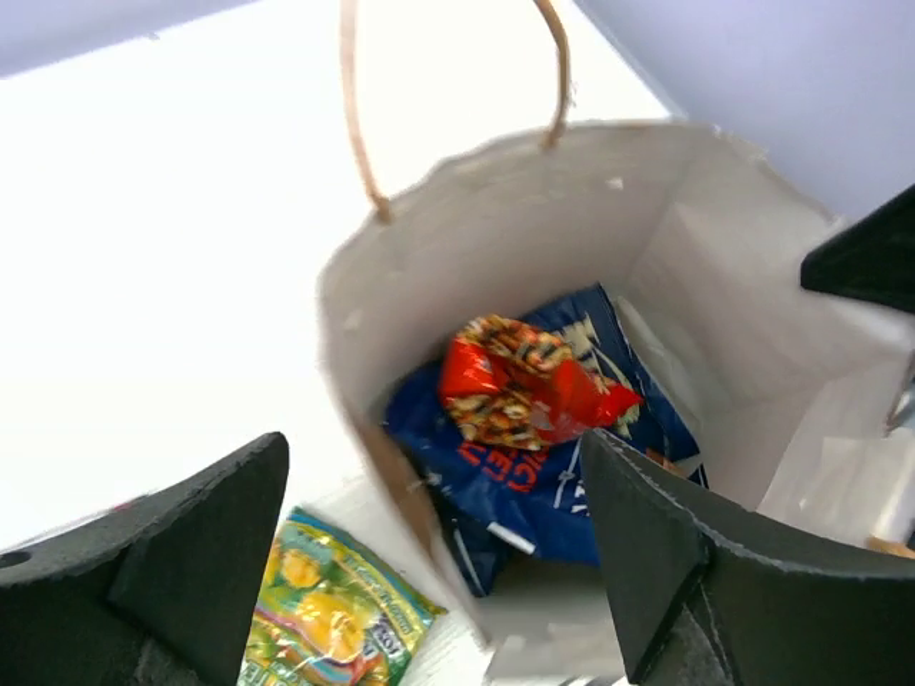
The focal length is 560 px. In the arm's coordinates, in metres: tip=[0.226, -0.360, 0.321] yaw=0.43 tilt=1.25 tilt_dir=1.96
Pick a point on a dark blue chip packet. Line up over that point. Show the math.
Dark blue chip packet: pixel (525, 496)
Where the gripper would land: (402, 534)
Gap right in the picture ≈ 0.061 m
Gap up in the picture ≈ 0.007 m
Picture right, in the arm's axes = (cos(yaw), sin(yaw)) = (cos(0.43), sin(0.43)) = (0.909, 0.417)
Picture up, in the arm's axes = (-sin(yaw), cos(yaw)) = (-0.417, 0.909)
Move = gap right · picture right + gap up · picture up = 0.061 · (0.909, 0.417) + 0.007 · (-0.417, 0.909) = (0.053, 0.032) m
Target = tip + move = (0.226, -0.360) + (0.053, 0.032) = (0.279, -0.328) m
Distance to move = √(0.053² + 0.032²) = 0.062 m
Lined up already (within 0.02 m)? 0.062 ≥ 0.02, so no
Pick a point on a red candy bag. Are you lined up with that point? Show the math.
Red candy bag: pixel (516, 389)
Where the gripper would land: (402, 534)
Gap right in the picture ≈ 0.056 m
Gap up in the picture ≈ 0.065 m
Picture right, in the arm's axes = (cos(yaw), sin(yaw)) = (cos(0.43), sin(0.43)) = (0.909, 0.417)
Picture up, in the arm's axes = (-sin(yaw), cos(yaw)) = (-0.417, 0.909)
Move = gap right · picture right + gap up · picture up = 0.056 · (0.909, 0.417) + 0.065 · (-0.417, 0.909) = (0.024, 0.082) m
Target = tip + move = (0.226, -0.360) + (0.024, 0.082) = (0.250, -0.278) m
Distance to move = √(0.024² + 0.082²) = 0.085 m
Lined up (within 0.02 m)? 0.085 ≥ 0.02, so no
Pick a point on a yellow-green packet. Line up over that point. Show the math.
Yellow-green packet: pixel (338, 620)
Where the gripper would land: (402, 534)
Gap right in the picture ≈ -0.041 m
Gap up in the picture ≈ -0.059 m
Picture right, in the arm's axes = (cos(yaw), sin(yaw)) = (cos(0.43), sin(0.43)) = (0.909, 0.417)
Picture up, in the arm's axes = (-sin(yaw), cos(yaw)) = (-0.417, 0.909)
Move = gap right · picture right + gap up · picture up = -0.041 · (0.909, 0.417) + (-0.059) · (-0.417, 0.909) = (-0.013, -0.071) m
Target = tip + move = (0.226, -0.360) + (-0.013, -0.071) = (0.213, -0.431) m
Distance to move = √((-0.013)² + (-0.071)²) = 0.072 m
Lined up already (within 0.02 m)? 0.072 ≥ 0.02, so no
